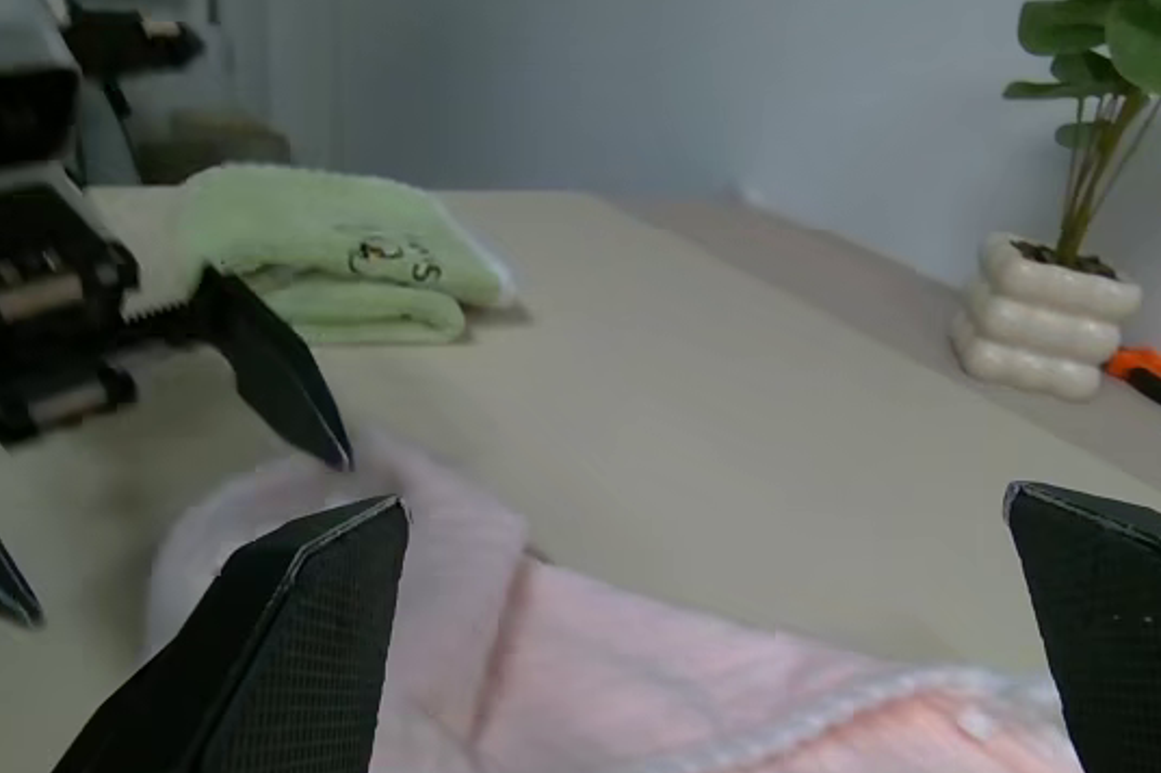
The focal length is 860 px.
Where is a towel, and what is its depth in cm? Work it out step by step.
Position in the image: (360, 256)
Endpoints: (182, 239), (513, 282)
Apparent size = sqrt((513 - 182)^2 + (282 - 239)^2) = 334 px
True size: about 16.2 cm
Depth = focal length * true size / apparent size = 860 * 16.2 / 334 = 41.7 cm
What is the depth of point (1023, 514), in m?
0.096
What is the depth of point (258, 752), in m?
0.063
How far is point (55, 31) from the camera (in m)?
0.178
